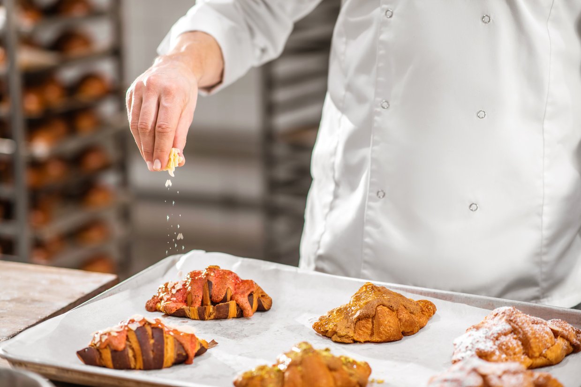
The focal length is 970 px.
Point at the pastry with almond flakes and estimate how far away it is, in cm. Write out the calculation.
Pixel: (210, 296)
Opposite edges: (145, 304), (268, 296)
Apparent span = √((268 − 145)² + (304 − 296)²) = 123 px
True span ≈ 14.5 cm
Depth = focal length × true span ÷ apparent span = 970 × 14.5 ÷ 123 = 114.3 cm
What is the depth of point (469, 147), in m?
1.22
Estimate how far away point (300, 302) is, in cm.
118.1
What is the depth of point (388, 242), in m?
1.26
